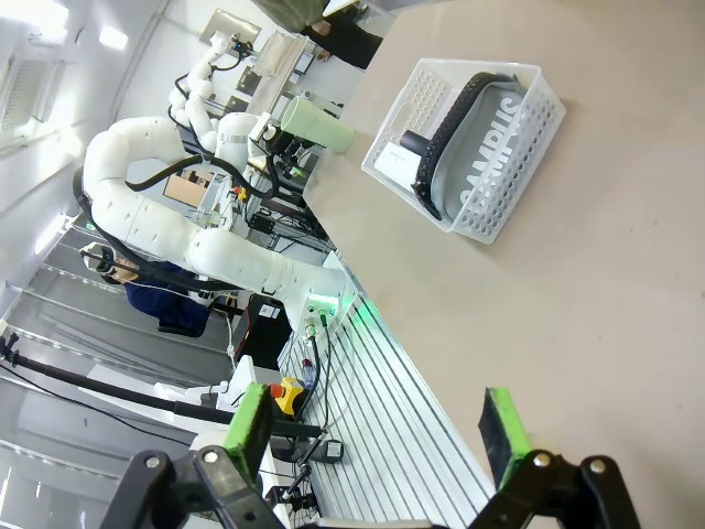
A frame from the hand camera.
The distance between the lens and the basket at pixel (518, 165) is 16.5 inches.
The distance between the lens and the surface at (343, 423) is 32.9 inches.
The distance between the lens and the surface at (602, 158) is 13.8 inches.
The distance between the lens and the surface at (519, 505) is 3.0 inches.
The distance between the lens and the surface at (174, 34) is 155.0 inches.
The distance between the lens and the surface at (404, 163) is 21.3 inches.
The segment joining the basket at pixel (518, 165) and the surface at (174, 34) has a length of 199.5 inches.
The Euclidean distance from the surface at (8, 231) to the surface at (519, 505) measures 139.6 inches.
